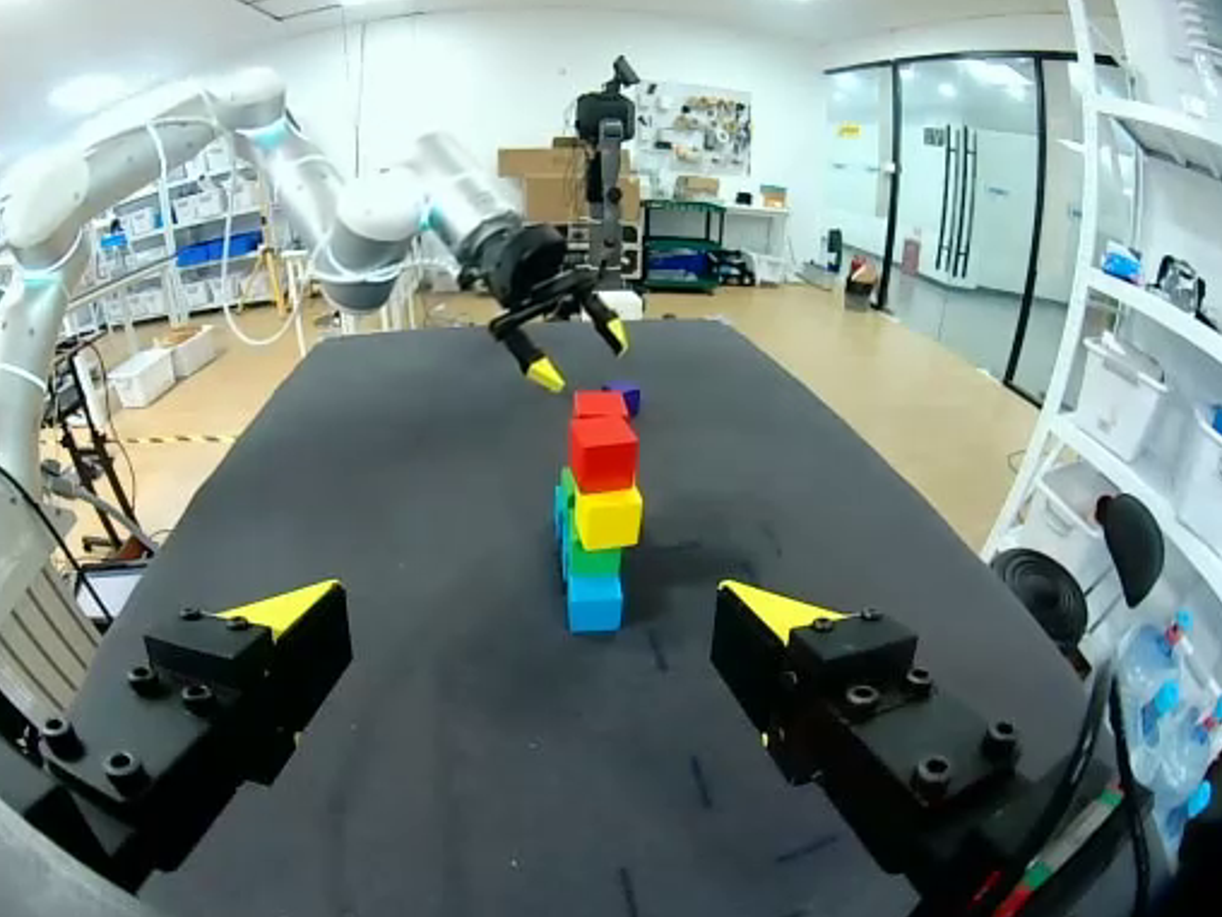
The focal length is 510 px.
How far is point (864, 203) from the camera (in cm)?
381.8
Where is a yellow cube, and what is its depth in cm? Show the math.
Pixel: (607, 518)
Endpoints: (576, 524), (641, 515)
Span in the image = √((641 − 576)² + (524 − 515)²) = 66 px
True span ≈ 3.4 cm
Distance = focal length × true span ÷ span in the image = 510 × 3.4 ÷ 66 = 26.3 cm
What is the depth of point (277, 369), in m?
2.613
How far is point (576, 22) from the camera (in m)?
3.412
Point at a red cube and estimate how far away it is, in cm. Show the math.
Pixel: (607, 451)
Endpoints: (604, 417), (604, 492)
Span in the image = 492 − 417 = 75 px
True span ≈ 3.9 cm
Distance = focal length × true span ÷ span in the image = 510 × 3.9 ÷ 75 = 26.5 cm
